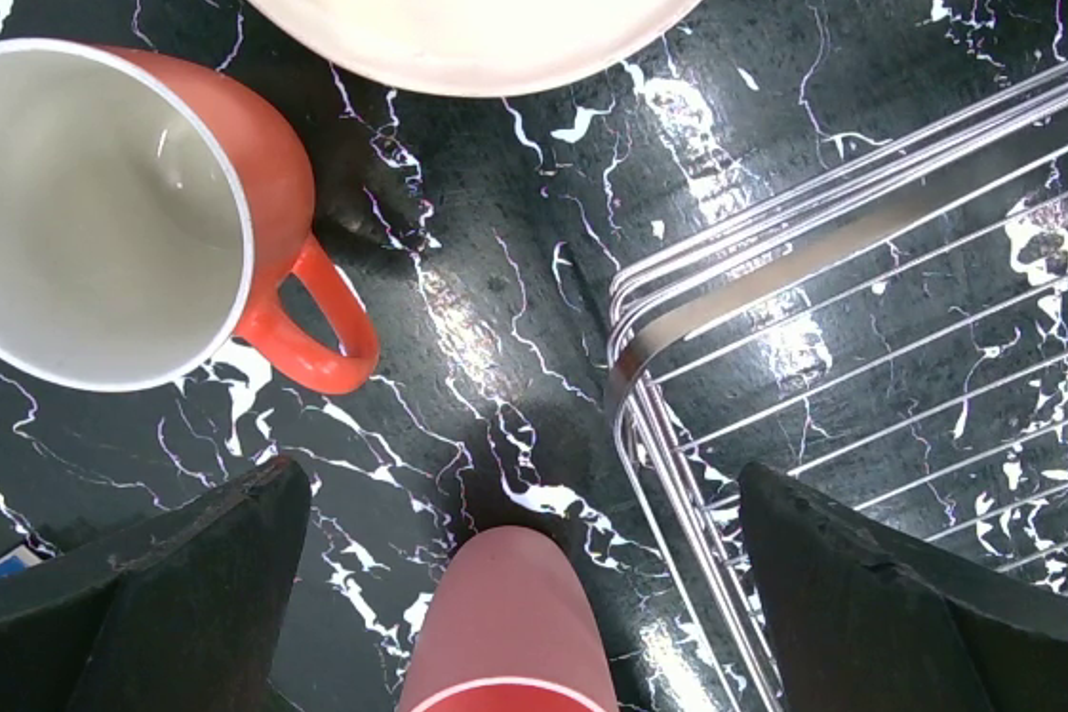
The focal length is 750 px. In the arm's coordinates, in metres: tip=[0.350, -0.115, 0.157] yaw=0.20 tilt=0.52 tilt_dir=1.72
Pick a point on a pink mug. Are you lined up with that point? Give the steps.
Pink mug: pixel (505, 705)
Going straight down, the gripper lands at: (519, 302)
Gap right in the picture ≈ -0.005 m
Gap up in the picture ≈ -0.153 m
Picture right, in the arm's axes = (cos(yaw), sin(yaw)) = (cos(0.20), sin(0.20)) = (0.980, 0.199)
Picture up, in the arm's axes = (-sin(yaw), cos(yaw)) = (-0.199, 0.980)
Move = gap right × picture right + gap up × picture up = -0.005 × (0.980, 0.199) + (-0.153) × (-0.199, 0.980) = (0.026, -0.151) m
Goal = tip + move = (0.350, -0.115) + (0.026, -0.151) = (0.376, -0.266) m
Length of the move = √(0.026² + (-0.151)²) = 0.153 m
Lined up (within 0.02 m)? 0.153 ≥ 0.02, so no
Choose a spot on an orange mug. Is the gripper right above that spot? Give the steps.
Orange mug: pixel (86, 210)
Going straight down, the gripper lands at: (519, 302)
Gap right in the picture ≈ -0.134 m
Gap up in the picture ≈ 0.039 m
Picture right, in the arm's axes = (cos(yaw), sin(yaw)) = (cos(0.20), sin(0.20)) = (0.980, 0.199)
Picture up, in the arm's axes = (-sin(yaw), cos(yaw)) = (-0.199, 0.980)
Move = gap right × picture right + gap up × picture up = -0.134 × (0.980, 0.199) + 0.039 × (-0.199, 0.980) = (-0.139, 0.012) m
Goal = tip + move = (0.350, -0.115) + (-0.139, 0.012) = (0.211, -0.103) m
Length of the move = √((-0.139)² + 0.012²) = 0.140 m
Lined up (within 0.02 m)? 0.140 ≥ 0.02, so no
